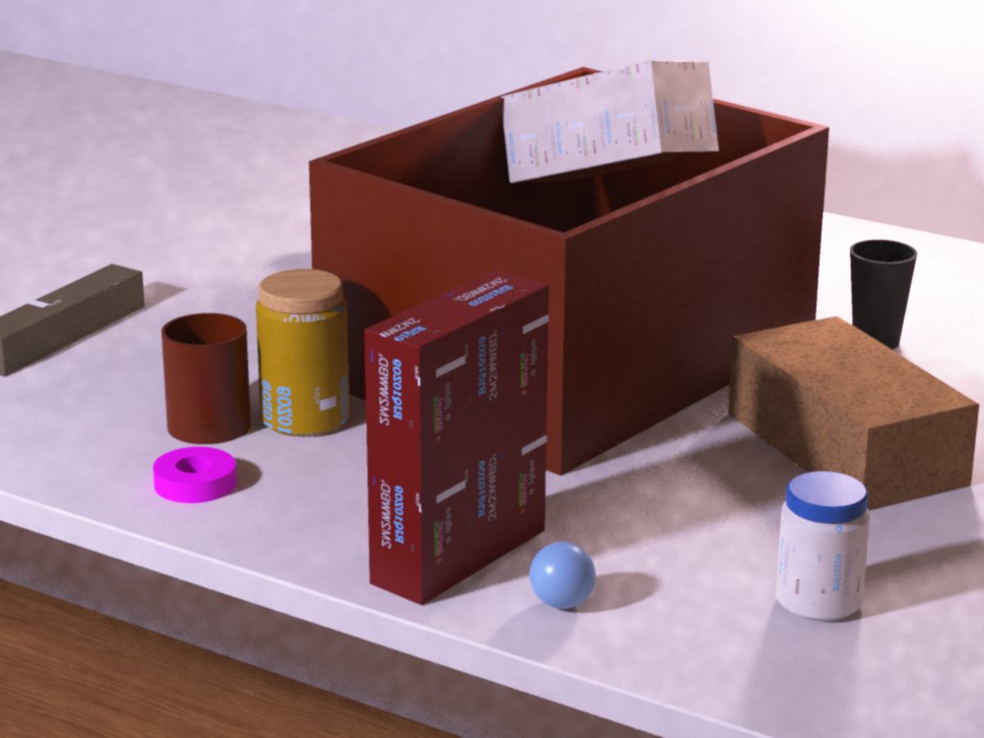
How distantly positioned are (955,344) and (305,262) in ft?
2.27

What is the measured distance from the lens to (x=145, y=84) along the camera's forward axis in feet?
9.82

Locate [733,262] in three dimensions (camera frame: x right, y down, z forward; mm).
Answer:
(223, -98, 2067)

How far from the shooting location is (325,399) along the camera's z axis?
2.00 m

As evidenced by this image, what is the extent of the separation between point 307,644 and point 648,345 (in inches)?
54.00

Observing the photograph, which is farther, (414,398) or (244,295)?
(244,295)

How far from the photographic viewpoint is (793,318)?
2.18 m

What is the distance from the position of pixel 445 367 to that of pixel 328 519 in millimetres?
248

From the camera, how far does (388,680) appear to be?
10.422 feet

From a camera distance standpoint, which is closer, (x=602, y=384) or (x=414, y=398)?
(x=414, y=398)

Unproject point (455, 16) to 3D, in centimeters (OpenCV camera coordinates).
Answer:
(-4.4, -42.8, 272.1)

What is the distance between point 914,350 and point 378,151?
0.56 meters

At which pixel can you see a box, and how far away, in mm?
(68, 315), 2187 mm

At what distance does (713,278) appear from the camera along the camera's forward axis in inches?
80.64

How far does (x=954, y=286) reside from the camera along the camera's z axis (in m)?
2.35

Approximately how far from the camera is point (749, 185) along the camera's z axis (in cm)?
205.1

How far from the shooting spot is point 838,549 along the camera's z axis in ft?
5.55
